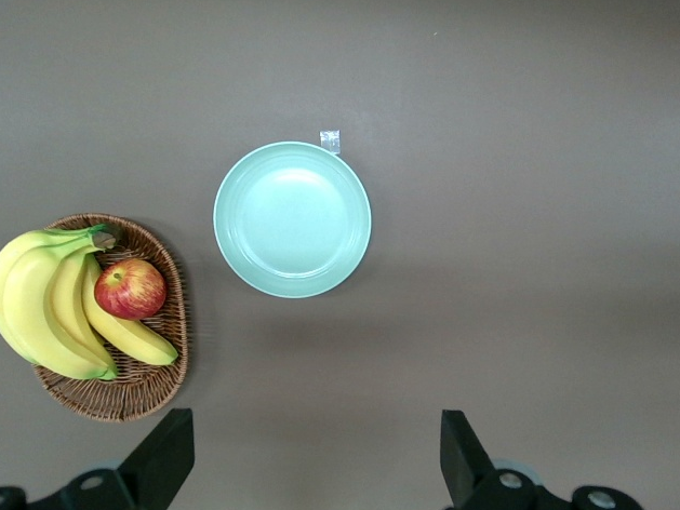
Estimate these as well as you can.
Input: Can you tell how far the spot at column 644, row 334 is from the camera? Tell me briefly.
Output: 58.9 cm from the camera.
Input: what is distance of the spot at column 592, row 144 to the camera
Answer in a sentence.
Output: That's 54.6 cm.
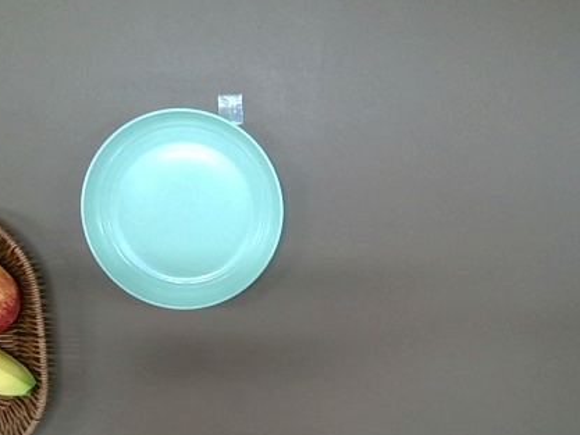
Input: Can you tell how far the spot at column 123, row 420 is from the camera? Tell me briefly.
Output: 56.5 cm from the camera.
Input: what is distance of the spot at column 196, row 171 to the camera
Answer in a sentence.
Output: That's 54.5 cm.
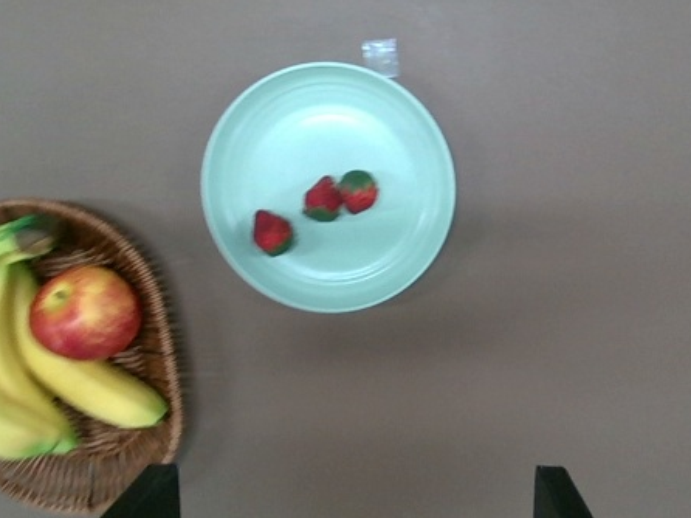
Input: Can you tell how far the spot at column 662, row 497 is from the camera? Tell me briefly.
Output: 53.8 cm from the camera.
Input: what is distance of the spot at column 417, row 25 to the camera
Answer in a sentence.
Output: That's 46.8 cm.
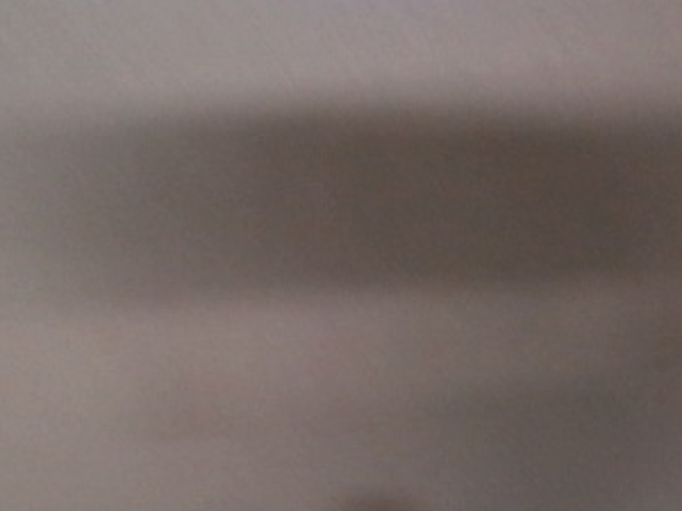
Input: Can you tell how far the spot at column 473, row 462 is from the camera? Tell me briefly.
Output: 16.3 cm from the camera.
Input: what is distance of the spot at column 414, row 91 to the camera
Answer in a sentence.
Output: That's 14.5 cm.
